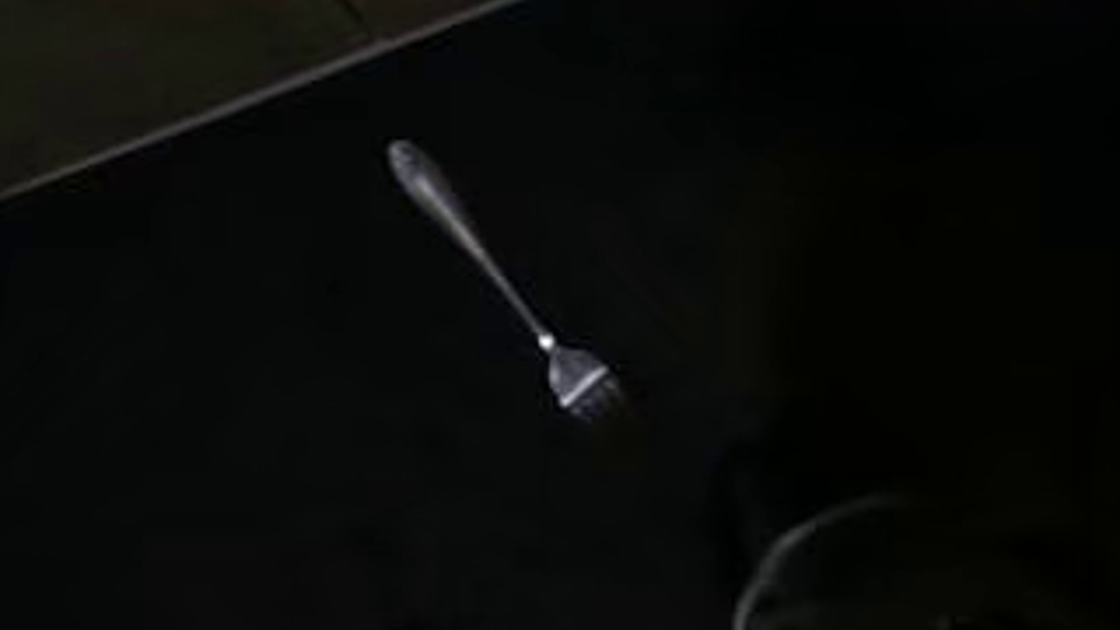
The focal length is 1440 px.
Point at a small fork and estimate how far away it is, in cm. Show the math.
Location: (586, 390)
Endpoints: (400, 141), (608, 418)
Span in pixels = sqrt((608 - 400)^2 + (418 - 141)^2) = 346 px
True span ≈ 15.3 cm
Depth = focal length * true span / span in pixels = 1440 * 15.3 / 346 = 63.7 cm
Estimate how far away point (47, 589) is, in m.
0.664
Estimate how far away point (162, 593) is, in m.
0.661
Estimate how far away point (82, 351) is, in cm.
65.1
